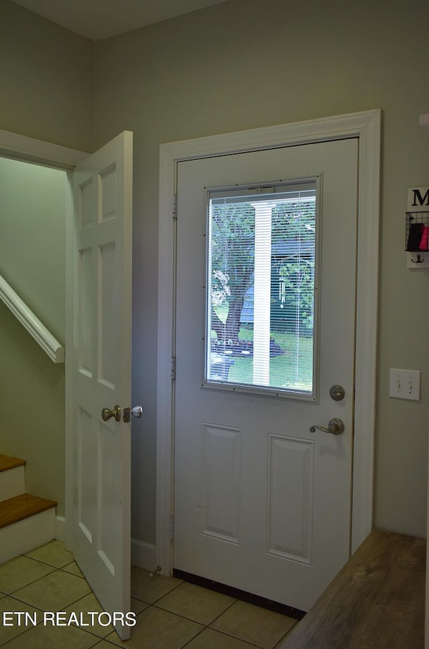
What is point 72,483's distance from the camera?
2951 millimetres

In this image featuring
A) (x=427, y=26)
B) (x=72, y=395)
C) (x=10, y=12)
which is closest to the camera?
(x=427, y=26)

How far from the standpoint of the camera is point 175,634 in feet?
7.37

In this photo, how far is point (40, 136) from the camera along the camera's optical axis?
2621 mm

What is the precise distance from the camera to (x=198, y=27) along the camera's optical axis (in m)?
2.53

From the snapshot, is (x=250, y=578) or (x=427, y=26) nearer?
(x=427, y=26)

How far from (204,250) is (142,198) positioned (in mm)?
471

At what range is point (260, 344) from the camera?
7.81 feet

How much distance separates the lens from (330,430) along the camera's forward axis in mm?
2232

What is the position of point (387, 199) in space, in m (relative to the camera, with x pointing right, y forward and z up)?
(0.65, 2.09, 0.47)

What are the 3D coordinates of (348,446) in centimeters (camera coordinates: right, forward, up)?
(53, 221, -48)

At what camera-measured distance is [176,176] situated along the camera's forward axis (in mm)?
2621

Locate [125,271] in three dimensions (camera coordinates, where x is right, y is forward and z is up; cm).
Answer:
(-35, 217, 21)

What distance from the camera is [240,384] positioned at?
246cm

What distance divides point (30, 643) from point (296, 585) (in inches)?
42.8

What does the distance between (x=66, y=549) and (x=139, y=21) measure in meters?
2.68

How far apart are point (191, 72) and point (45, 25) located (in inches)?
28.7

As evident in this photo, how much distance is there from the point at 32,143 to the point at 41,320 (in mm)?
988

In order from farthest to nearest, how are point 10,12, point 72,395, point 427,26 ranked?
1. point 72,395
2. point 10,12
3. point 427,26

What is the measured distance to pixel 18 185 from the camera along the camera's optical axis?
3.20 metres

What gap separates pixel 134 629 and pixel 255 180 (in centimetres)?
192

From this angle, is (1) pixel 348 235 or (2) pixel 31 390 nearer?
(1) pixel 348 235

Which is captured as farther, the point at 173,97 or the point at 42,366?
the point at 42,366
